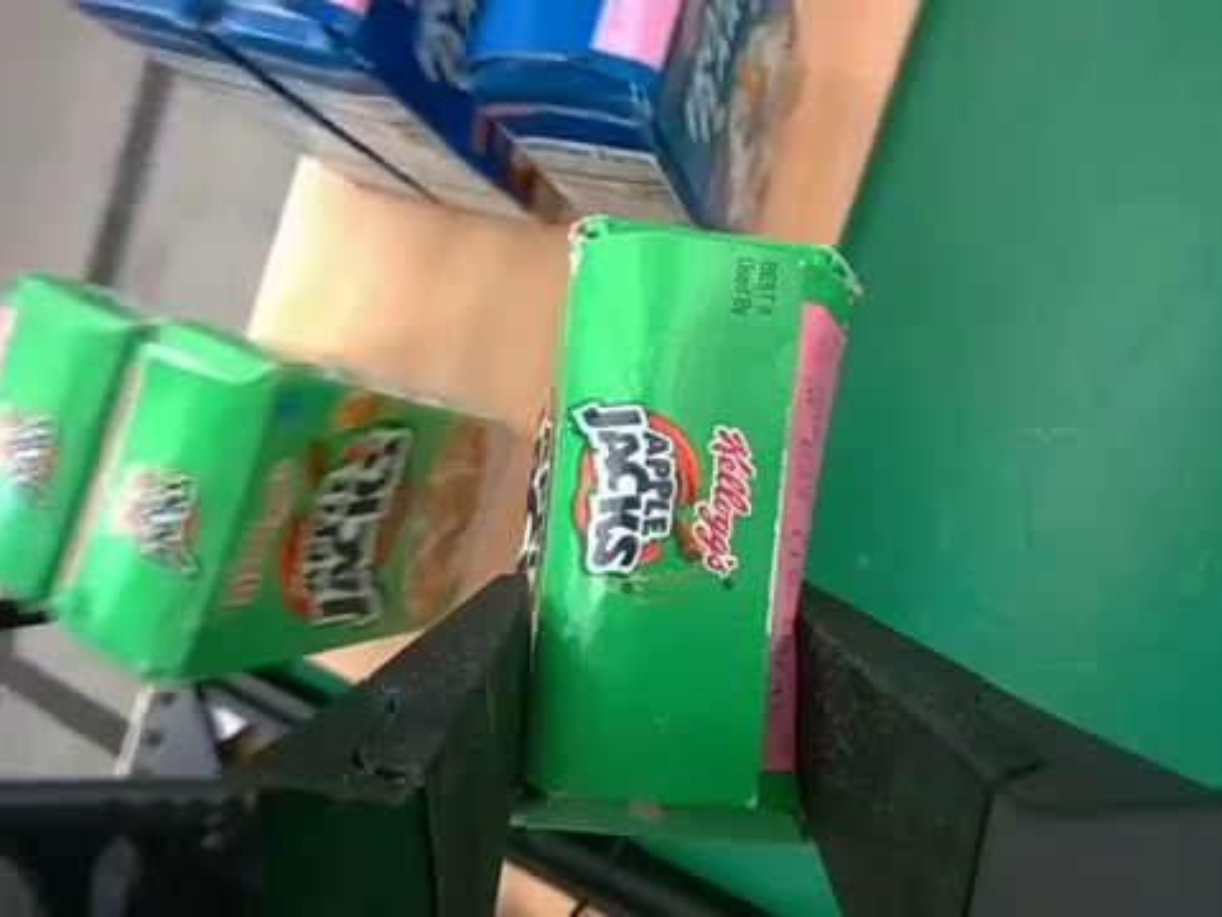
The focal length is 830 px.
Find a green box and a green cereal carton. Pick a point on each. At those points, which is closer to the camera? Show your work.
Green box: pixel (62, 332), depth: about 18.5 cm
Green cereal carton: pixel (678, 449), depth: about 8.9 cm
Depths: 8.9 < 18.5
Answer: green cereal carton
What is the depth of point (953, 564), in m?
0.277
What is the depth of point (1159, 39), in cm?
26.4
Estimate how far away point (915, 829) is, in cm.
6.8
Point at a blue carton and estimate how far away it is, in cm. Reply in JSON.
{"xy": [637, 87], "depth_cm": 14.6}
